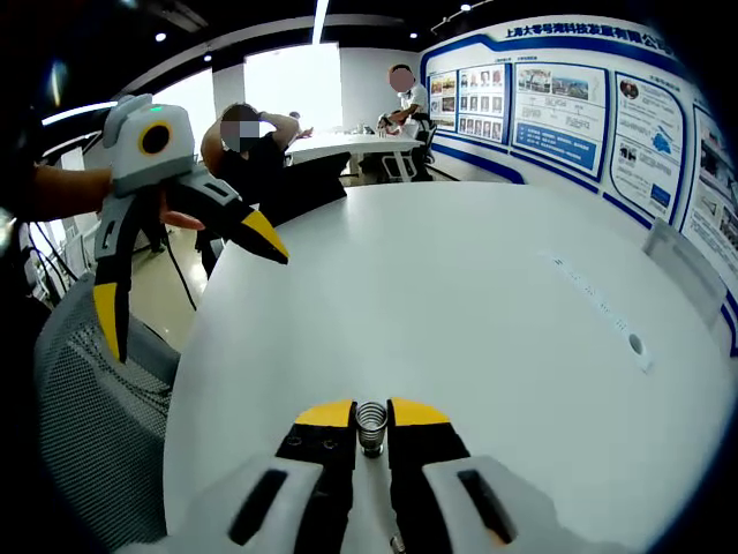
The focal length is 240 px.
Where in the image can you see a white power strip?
(600, 302)

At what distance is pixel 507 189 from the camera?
27.07 inches

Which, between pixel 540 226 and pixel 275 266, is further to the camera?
pixel 540 226

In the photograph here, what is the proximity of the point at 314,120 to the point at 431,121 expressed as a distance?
2296 millimetres

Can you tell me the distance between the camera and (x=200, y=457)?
131mm

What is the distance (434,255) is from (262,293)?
256mm

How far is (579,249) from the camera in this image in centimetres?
38.9

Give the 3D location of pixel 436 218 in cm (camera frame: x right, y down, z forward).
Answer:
(13.0, -13.8, 47.5)

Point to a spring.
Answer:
[369, 426]

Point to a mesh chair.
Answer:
[93, 382]

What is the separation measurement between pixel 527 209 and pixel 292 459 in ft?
2.350

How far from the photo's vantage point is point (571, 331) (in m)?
0.229

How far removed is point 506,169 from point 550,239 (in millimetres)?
2524

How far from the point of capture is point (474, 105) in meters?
2.351

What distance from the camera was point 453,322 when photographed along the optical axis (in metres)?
0.257

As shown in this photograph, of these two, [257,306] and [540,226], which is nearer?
[257,306]

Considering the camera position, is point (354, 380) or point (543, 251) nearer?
point (354, 380)

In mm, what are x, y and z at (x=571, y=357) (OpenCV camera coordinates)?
(226, 82, 201)

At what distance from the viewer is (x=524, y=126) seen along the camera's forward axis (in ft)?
5.793

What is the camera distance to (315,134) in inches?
139.70
